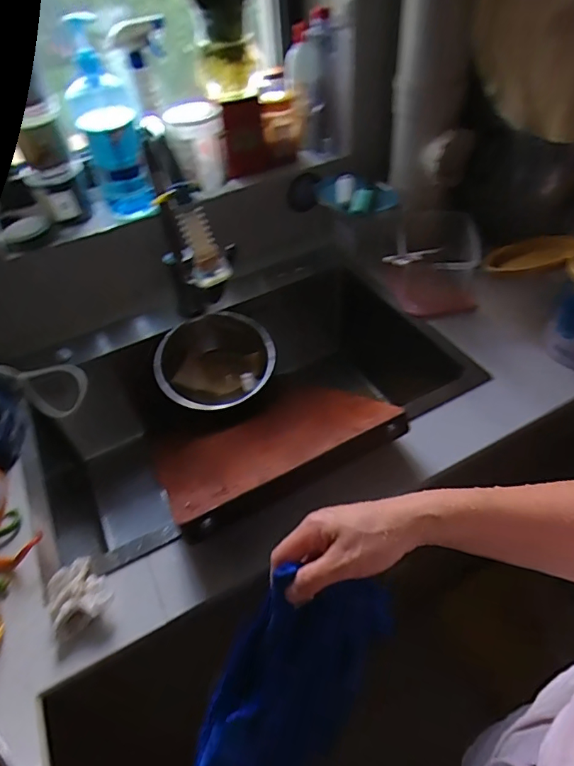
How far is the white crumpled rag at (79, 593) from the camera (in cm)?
52.3
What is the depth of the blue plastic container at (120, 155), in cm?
78.9
